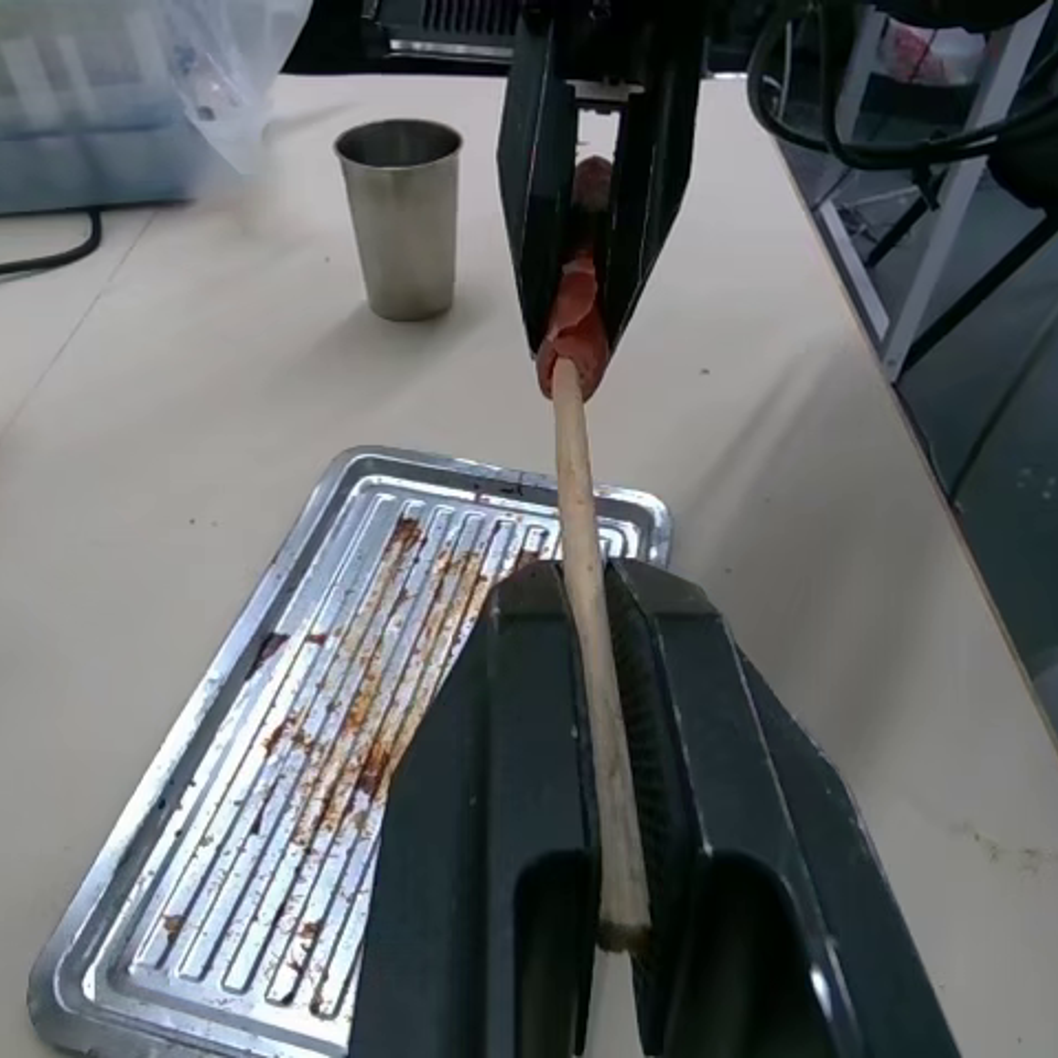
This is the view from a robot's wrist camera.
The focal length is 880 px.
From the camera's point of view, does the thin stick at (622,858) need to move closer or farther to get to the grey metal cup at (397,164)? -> Farther.
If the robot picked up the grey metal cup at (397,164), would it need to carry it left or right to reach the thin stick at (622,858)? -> Right.
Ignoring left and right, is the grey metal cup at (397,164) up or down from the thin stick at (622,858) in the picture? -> Up.
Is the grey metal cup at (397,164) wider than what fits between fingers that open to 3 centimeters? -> Yes.
